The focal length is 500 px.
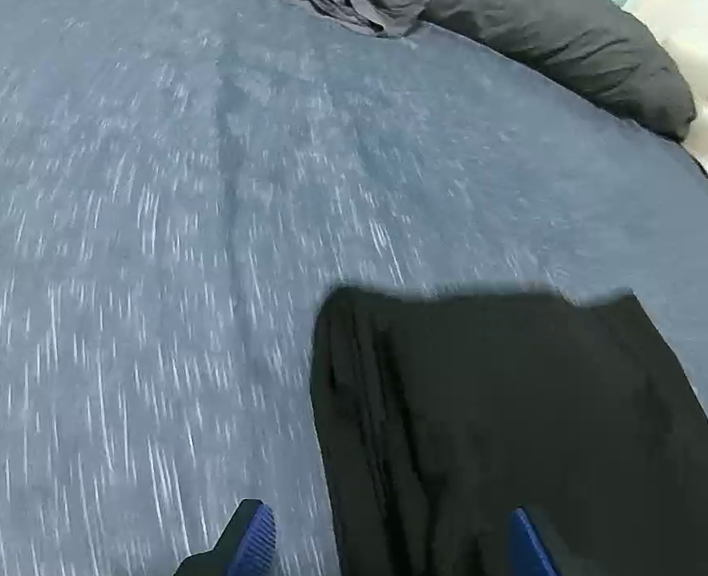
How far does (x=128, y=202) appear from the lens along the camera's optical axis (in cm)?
25.1

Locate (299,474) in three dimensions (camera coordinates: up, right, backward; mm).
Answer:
(-75, -23, -189)

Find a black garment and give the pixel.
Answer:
(518,457)

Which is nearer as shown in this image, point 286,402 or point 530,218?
point 286,402

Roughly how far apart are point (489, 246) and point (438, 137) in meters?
0.152

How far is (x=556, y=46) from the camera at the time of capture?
0.745m

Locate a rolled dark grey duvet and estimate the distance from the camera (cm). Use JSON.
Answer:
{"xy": [550, 31], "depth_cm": 72.7}

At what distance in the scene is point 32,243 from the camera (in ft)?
0.684

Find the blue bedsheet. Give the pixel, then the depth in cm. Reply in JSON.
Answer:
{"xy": [68, 280], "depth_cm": 20.4}

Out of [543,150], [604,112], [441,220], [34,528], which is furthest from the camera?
[604,112]

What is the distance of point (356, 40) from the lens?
579mm

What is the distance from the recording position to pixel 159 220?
0.819ft

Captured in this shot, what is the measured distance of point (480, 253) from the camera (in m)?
0.343

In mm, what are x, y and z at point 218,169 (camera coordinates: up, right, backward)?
(76, -84, -296)

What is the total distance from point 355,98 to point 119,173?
0.830 ft

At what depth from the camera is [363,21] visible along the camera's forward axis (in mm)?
629

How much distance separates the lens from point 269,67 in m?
0.428

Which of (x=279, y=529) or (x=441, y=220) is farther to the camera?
(x=441, y=220)

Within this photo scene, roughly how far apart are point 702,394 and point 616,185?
0.346 meters

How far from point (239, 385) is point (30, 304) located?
0.344ft
